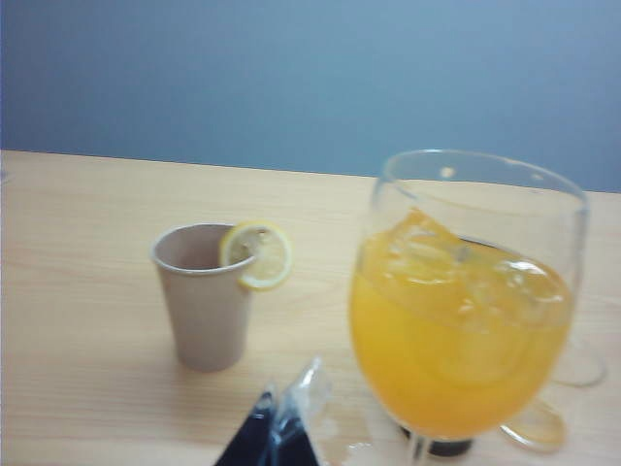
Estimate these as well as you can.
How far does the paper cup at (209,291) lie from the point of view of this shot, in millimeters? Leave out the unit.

290

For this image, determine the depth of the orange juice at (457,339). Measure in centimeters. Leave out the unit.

13.7

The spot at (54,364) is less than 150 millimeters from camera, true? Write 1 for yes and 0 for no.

0

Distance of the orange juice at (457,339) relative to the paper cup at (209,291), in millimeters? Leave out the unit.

192

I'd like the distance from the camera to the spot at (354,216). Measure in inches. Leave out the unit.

24.4

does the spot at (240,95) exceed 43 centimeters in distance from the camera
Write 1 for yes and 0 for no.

1

